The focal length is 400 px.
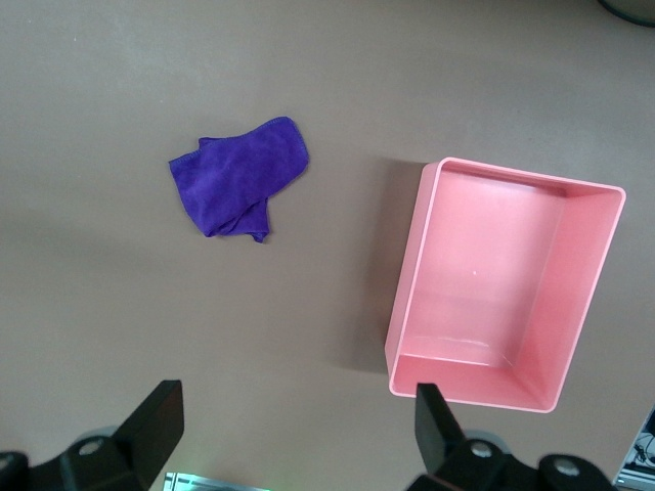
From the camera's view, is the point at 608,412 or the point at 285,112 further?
the point at 608,412

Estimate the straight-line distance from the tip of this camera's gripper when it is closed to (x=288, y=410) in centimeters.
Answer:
53.8

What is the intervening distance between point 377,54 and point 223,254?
35.2cm

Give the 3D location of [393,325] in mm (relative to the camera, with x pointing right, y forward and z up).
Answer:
(93, 583, -116)

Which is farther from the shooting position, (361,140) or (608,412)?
(608,412)

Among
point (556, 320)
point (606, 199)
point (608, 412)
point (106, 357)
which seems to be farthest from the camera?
point (608, 412)

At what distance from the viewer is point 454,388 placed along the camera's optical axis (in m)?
0.573

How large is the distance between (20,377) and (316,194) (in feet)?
1.813

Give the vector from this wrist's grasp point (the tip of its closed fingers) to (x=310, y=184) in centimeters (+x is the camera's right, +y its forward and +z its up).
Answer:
(-1.7, 40.2, 14.9)

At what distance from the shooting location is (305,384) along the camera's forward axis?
2.111 feet

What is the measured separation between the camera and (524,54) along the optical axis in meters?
0.532

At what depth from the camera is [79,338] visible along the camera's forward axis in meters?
0.610

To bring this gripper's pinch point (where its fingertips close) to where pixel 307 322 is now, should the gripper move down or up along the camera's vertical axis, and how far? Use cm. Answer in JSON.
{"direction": "down", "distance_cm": 5.8}

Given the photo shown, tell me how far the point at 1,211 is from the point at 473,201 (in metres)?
0.677

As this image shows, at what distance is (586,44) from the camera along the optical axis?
532 mm

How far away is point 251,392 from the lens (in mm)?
644

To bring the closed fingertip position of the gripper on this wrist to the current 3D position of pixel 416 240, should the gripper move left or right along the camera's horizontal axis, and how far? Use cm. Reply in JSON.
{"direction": "right", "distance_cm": 12.4}

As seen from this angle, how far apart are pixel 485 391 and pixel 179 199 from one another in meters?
0.524

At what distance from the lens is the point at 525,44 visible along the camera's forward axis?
52.9 cm

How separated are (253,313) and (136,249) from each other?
0.196 meters

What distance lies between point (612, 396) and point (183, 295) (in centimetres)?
73.0

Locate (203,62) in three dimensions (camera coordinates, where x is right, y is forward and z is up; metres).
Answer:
(-0.168, 0.521, 0.244)

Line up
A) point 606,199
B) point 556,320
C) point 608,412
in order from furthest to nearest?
point 608,412
point 556,320
point 606,199

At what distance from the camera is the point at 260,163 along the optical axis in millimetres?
541

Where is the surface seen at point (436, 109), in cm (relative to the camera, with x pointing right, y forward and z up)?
(14.7, 54.6, 19.0)

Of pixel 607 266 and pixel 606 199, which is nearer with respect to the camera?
pixel 606 199

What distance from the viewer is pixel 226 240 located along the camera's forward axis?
58.2 centimetres
